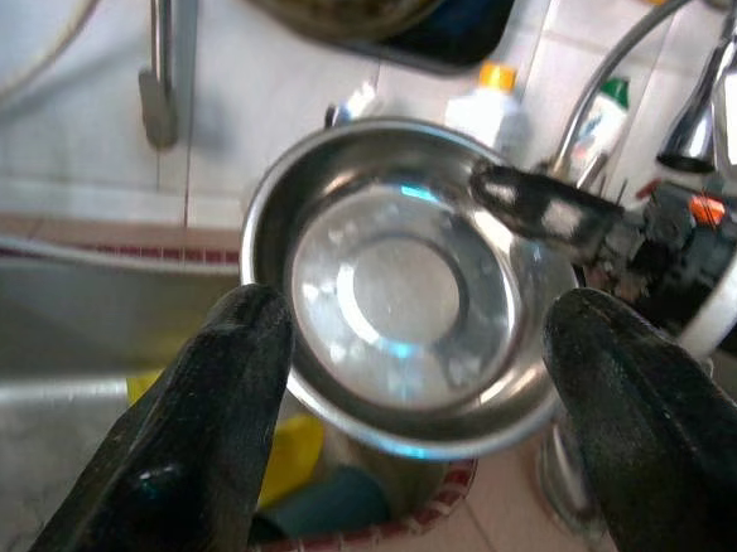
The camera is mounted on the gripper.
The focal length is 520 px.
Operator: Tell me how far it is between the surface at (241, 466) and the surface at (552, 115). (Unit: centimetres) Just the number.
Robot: 66.7
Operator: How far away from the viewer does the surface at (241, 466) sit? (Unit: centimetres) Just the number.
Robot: 7.1
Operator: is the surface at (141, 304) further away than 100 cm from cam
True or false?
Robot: false
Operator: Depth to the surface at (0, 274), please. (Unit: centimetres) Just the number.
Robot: 44.1
